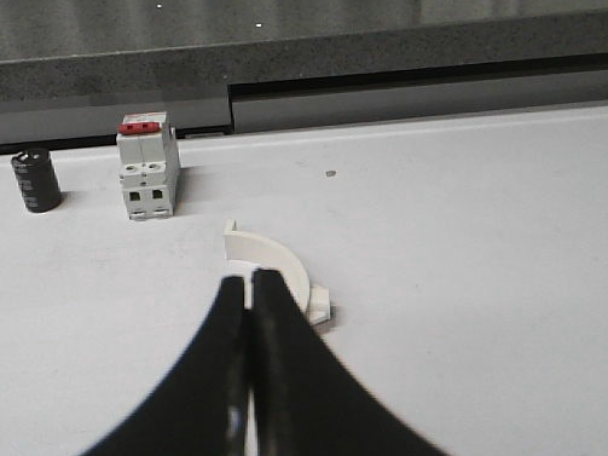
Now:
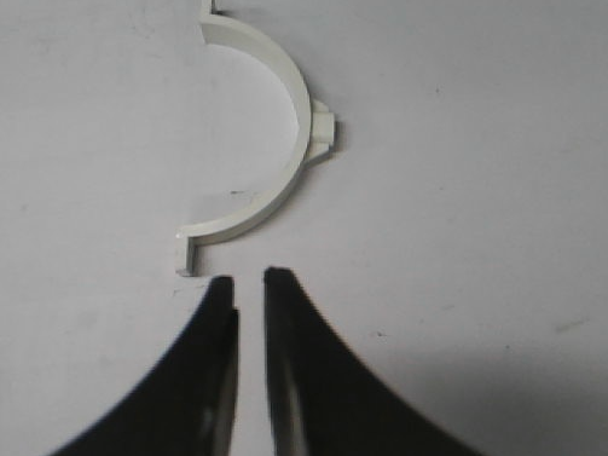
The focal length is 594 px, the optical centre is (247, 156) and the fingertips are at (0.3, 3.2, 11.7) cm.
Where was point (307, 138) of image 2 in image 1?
[305, 304]
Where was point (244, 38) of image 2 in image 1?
[257, 244]
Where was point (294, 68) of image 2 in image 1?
[296, 260]
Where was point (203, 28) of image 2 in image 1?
[226, 241]
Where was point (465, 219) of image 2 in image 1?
[453, 374]
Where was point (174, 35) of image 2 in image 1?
[203, 255]
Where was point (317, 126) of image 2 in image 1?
[314, 297]
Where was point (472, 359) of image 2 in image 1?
out of view
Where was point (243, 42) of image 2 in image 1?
[256, 250]
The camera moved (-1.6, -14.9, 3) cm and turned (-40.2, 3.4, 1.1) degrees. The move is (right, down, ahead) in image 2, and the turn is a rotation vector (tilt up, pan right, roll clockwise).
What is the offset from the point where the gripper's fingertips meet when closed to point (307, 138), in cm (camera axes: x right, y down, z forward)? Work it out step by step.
Same point in image 1: (305, 304)
Lens distortion: small
With the camera's turn undone = (305, 304) rotated by (40.2, -3.4, -1.1) degrees = (270, -137)
Shift in y = -137 - 138 = -275 px
Pixels from centre = -137 - 156 = -293 px
Depth = (focal length * move down - pixels from centre * move ahead) / shift = (594 * (-14.9) - (-293) * 3) / (-275) = (-8850.6 - (-879)) / (-275) = -7971.6 / (-275) = 29.0 cm
Right of the camera = (x - centre x) * depth / focal length = (307 - 247) * 29.0 / 594 = 2.9 cm
Down from the camera = (y - centre y) * depth / focal length = (138 - 156) * 29.0 / 594 = -0.9 cm
Offset = (right, down, depth) - fingertips = (2.9, -0.9, 29.0) - (0.3, 3.2, 11.7) = (2.6, -4.1, 17.3) cm
Would closing now pinch that exact spot? no
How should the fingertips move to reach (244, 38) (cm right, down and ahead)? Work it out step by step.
Same point in image 1: (257, 244)
Lens distortion: small
With the camera's turn undone = (257, 244) rotated by (40.2, -3.4, -1.1) degrees = (216, -212)
Shift in y = -212 - 38 = -250 px
Pixels from centre = -212 - 156 = -368 px
Depth = (focal length * move down - pixels from centre * move ahead) / shift = (594 * (-14.9) - (-368) * 3) / (-250) = (-8850.6 - (-1104)) / (-250) = -7746.6 / (-250) = 31.0 cm
Right of the camera = (x - centre x) * depth / focal length = (244 - 247) * 31.0 / 594 = -0.2 cm
Down from the camera = (y - centre y) * depth / focal length = (38 - 156) * 31.0 / 594 = -6.2 cm
Offset = (right, down, depth) - fingertips = (-0.2, -6.2, 31.0) - (0.3, 3.2, 11.7) = (-0.5, -9.4, 19.3) cm
Would closing now pinch that exact spot? no
